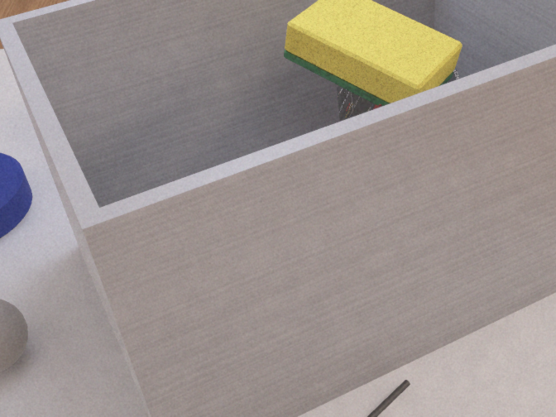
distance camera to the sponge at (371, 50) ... 532 mm.
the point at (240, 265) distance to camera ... 429 mm.
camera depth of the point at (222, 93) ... 659 mm.
